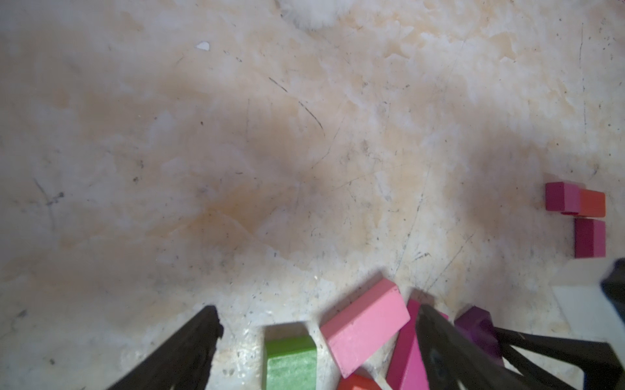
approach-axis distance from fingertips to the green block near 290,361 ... 1 centimetre.
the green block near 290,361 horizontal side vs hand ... Left.
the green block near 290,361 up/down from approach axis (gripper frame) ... Move the gripper 51 mm down.
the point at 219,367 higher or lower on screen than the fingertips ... Lower.
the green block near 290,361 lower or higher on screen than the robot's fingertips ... Lower.
